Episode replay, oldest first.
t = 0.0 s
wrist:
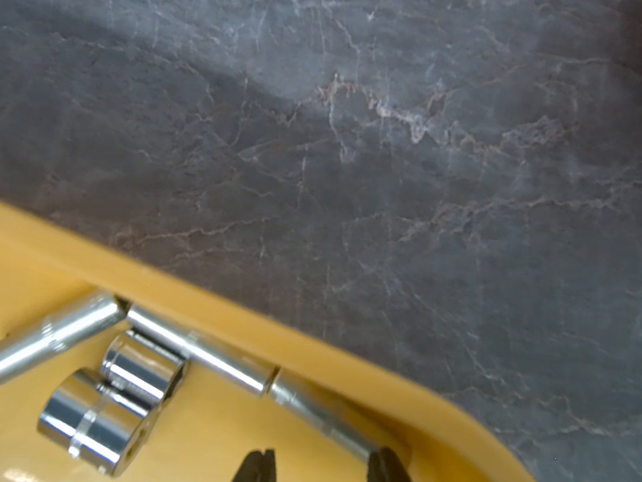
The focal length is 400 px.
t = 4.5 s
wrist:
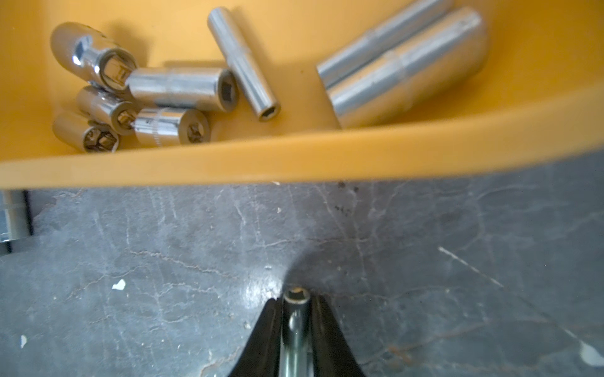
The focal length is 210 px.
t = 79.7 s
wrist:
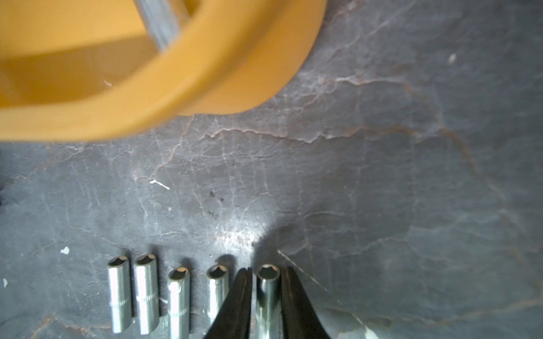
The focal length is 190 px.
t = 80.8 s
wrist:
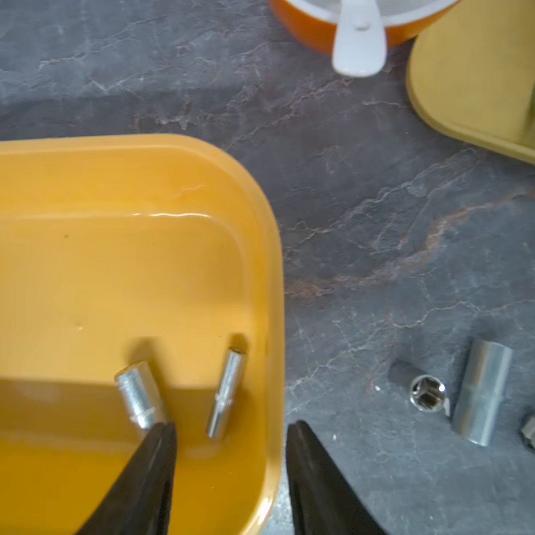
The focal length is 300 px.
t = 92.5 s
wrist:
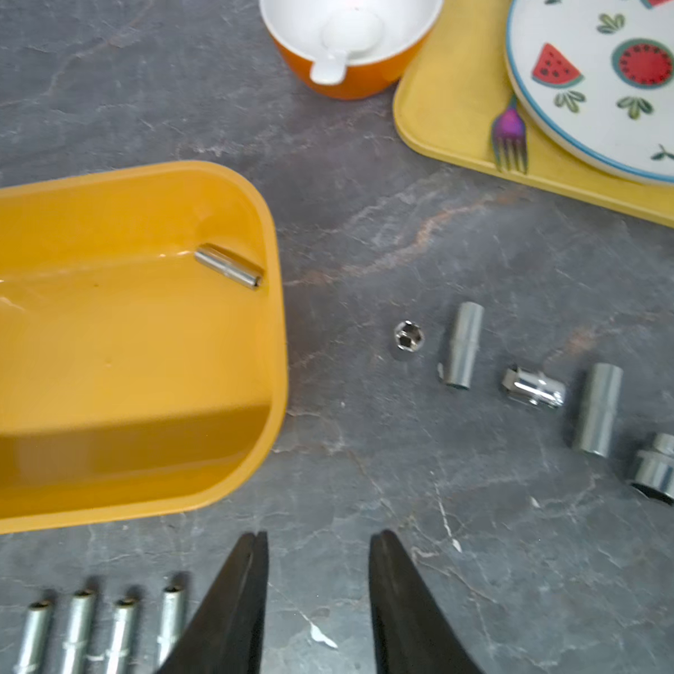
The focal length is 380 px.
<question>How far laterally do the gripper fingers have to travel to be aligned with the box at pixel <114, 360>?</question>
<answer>Left 132 mm.</answer>
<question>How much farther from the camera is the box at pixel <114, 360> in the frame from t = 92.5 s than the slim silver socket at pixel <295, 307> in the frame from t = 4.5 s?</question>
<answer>158 mm.</answer>
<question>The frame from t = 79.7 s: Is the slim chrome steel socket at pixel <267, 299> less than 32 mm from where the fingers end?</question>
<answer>Yes.</answer>
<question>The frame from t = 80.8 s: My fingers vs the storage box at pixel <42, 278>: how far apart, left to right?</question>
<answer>Left 121 mm.</answer>
